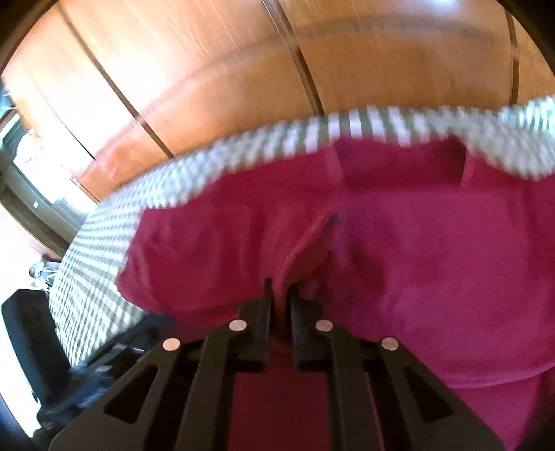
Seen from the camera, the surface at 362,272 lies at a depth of 14 cm.
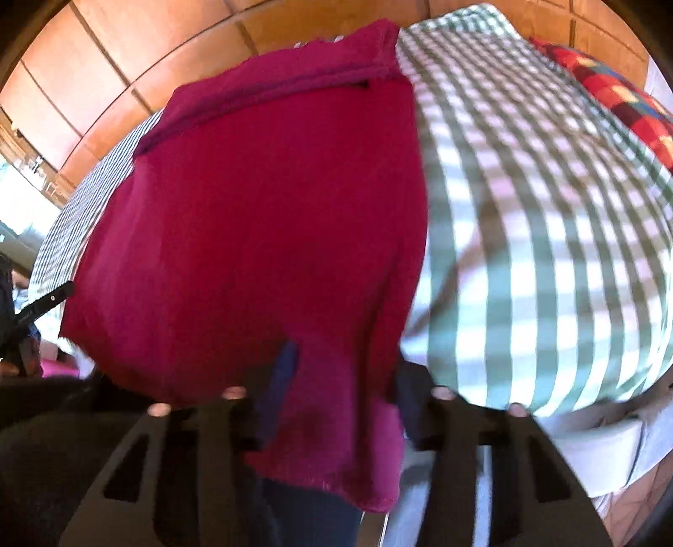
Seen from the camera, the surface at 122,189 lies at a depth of 26 cm.
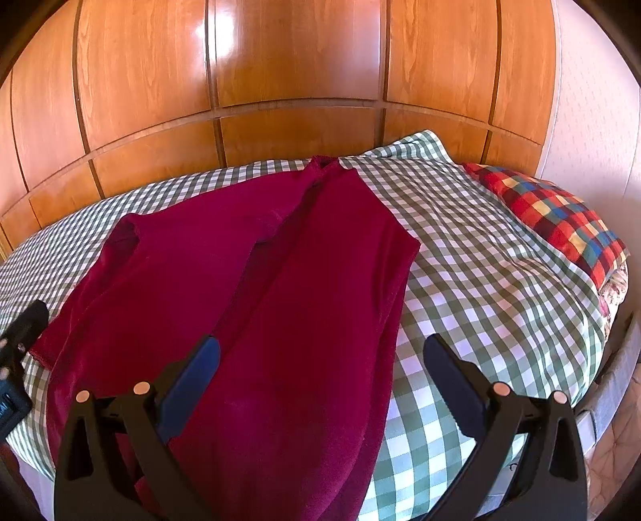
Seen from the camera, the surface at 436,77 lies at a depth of 45 cm.
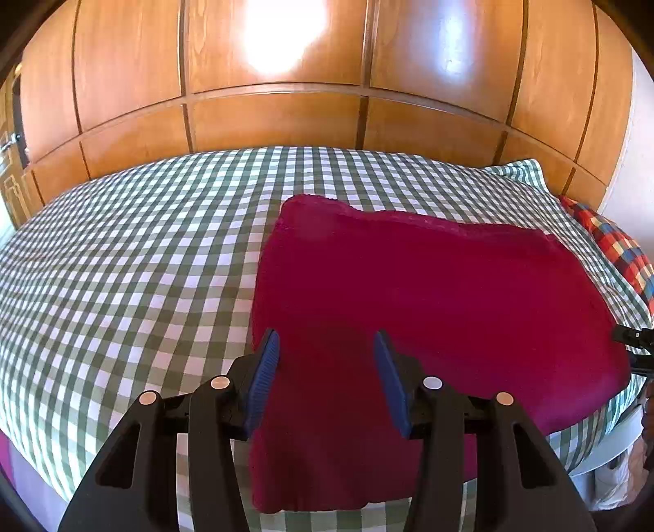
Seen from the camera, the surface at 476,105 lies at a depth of 42 cm.
